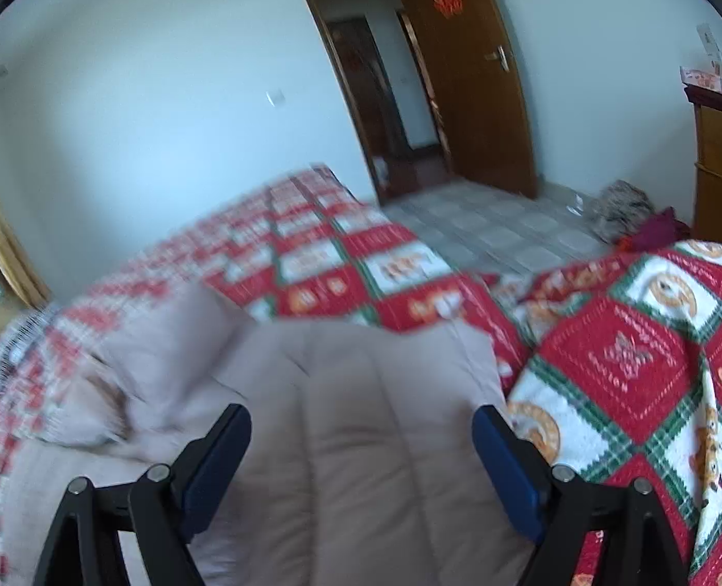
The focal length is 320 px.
(1) Which sits closer to the camera, the spot at [273, 566] or the spot at [257, 235], in this frame?
1) the spot at [257, 235]
2) the spot at [273, 566]
Solution: 2)
(2) Give me the range from the camera to the spot at [165, 169].
1) 71.4 cm
2) 110.5 cm
3) 171.0 cm
Solution: 3)
(3) What is the true 3D distance from the spot at [273, 566] to the spot at [257, 235]?
1) 37.7 cm
2) 58.6 cm
Solution: 2)
(4) What is the distance between the camera and the spot at [485, 456]?
1) 8.6 cm
2) 17.5 cm
Solution: 1)
(5) Which is at less depth: the spot at [348, 240] or the spot at [484, 516]?
1) the spot at [348, 240]
2) the spot at [484, 516]
Solution: 2)
(6) Is the spot at [295, 90] more than 100 cm from where the picture was taken?
1) No
2) Yes
Solution: 2)
(7) how far is the spot at [348, 240] from the spot at [485, 456] in real life
1) 25.5 cm
2) 78.5 cm
3) 54.0 cm
4) 37.1 cm
Solution: 4)
(8) Any idea how far the spot at [165, 169] is from the spot at [484, 516]?
1) 124.3 cm
2) 229.9 cm
Solution: 2)
